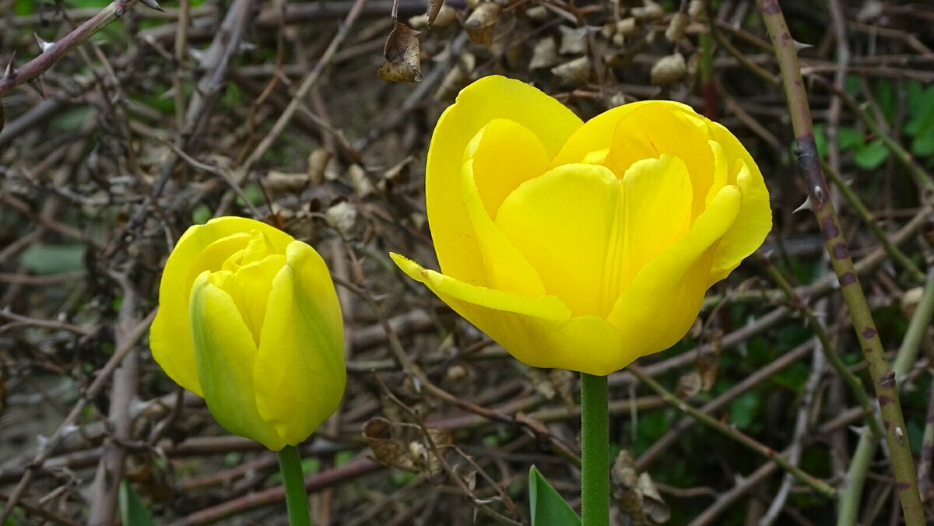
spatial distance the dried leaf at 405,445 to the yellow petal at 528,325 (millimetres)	146
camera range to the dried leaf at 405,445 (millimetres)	463
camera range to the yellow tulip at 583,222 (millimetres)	326
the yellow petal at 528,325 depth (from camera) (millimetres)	328
